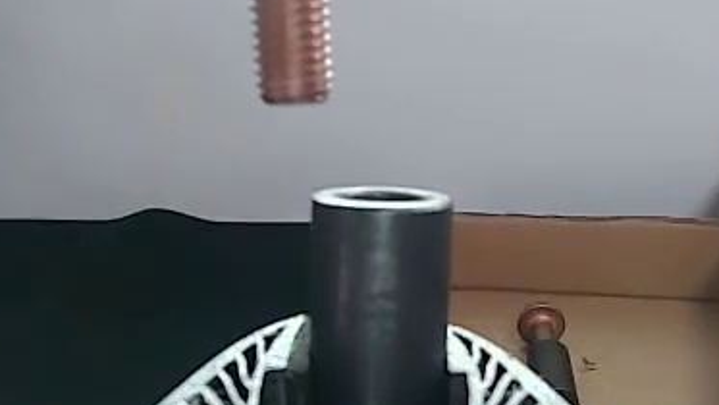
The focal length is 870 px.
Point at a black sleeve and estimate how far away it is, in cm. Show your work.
Pixel: (378, 276)
Edge pixels: (311, 331), (446, 331)
Span in pixels = 446 - 311 = 135 px
Actual span ~ 1.9 cm
Depth = focal length * actual span / span in pixels = 870 * 1.9 / 135 = 12.2 cm
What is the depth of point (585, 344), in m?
0.394
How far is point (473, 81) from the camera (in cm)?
48.1
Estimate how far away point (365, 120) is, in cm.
50.8
